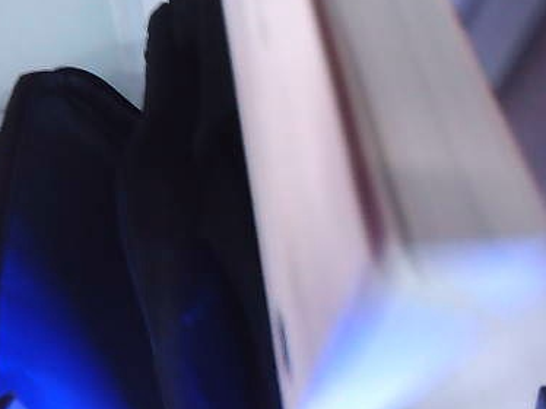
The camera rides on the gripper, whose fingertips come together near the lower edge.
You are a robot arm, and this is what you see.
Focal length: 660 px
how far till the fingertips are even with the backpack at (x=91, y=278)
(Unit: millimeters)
around 271 mm

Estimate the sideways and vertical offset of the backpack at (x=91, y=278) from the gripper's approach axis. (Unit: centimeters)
left: 16.9 cm, then down: 23.2 cm

